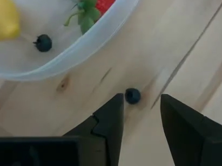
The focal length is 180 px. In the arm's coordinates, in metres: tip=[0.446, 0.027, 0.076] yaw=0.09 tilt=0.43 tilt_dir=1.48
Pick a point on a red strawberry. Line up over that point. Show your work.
Red strawberry: at (100, 0)
Spot straight below the gripper: (131, 94)
Offset right in the image ≈ -0.031 m
Offset up in the image ≈ 0.087 m
Image right, in the arm's axes = (cos(yaw), sin(yaw)) = (cos(0.09), sin(0.09)) = (0.996, 0.090)
Image up, in the arm's axes = (-sin(yaw), cos(yaw)) = (-0.090, 0.996)
Move = offset right · image right + offset up · image up = -0.031 · (0.996, 0.090) + 0.087 · (-0.090, 0.996) = (-0.039, 0.084) m
New position = tip + move = (0.446, 0.027) + (-0.039, 0.084) = (0.407, 0.111) m
Length of the move = √((-0.039)² + 0.084²) = 0.093 m
Lined up already (within 0.02 m)? 0.093 ≥ 0.02, so no
